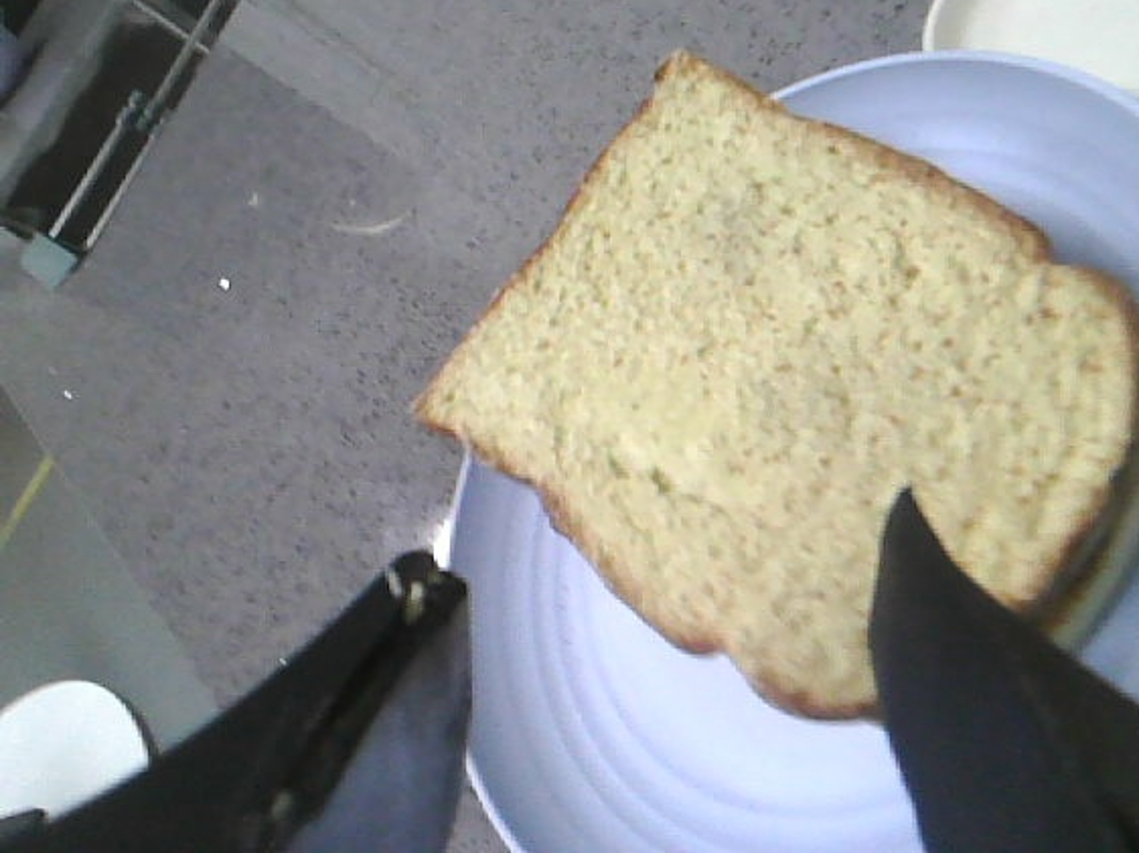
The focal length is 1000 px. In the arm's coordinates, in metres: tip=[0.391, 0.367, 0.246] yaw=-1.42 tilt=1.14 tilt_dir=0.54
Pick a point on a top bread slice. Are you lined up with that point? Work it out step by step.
Top bread slice: pixel (773, 325)
Spot straight below the gripper: (1084, 798)
Offset right in the image: about -0.020 m
Offset up in the image: about 0.089 m
Image right, in the arm's axes = (cos(yaw), sin(yaw)) = (cos(-1.42), sin(-1.42)) = (0.150, -0.989)
Image up, in the arm's axes = (-sin(yaw), cos(yaw)) = (0.989, 0.150)
Move = offset right * image right + offset up * image up = -0.020 * (0.150, -0.989) + 0.089 * (0.989, 0.150) = (0.085, 0.033) m
New position = tip + move = (0.391, 0.367) + (0.085, 0.033) = (0.476, 0.400) m
Distance to move = sqrt(0.085^2 + 0.033^2) = 0.091 m
Lined up (within 0.02 m)? 0.091 >= 0.02, so no
